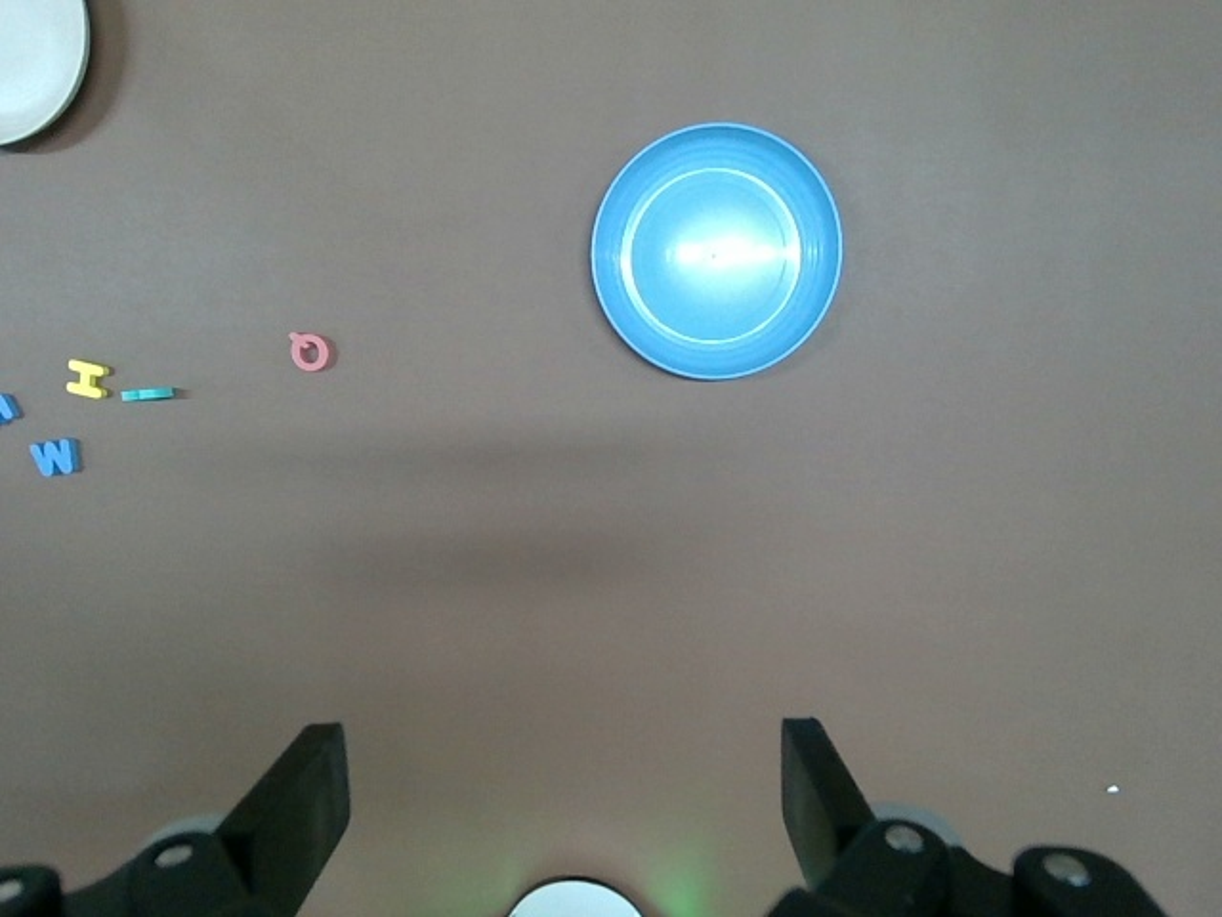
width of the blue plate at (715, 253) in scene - 19.6cm.
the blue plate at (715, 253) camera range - 60.1cm.
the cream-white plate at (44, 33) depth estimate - 60.0cm.
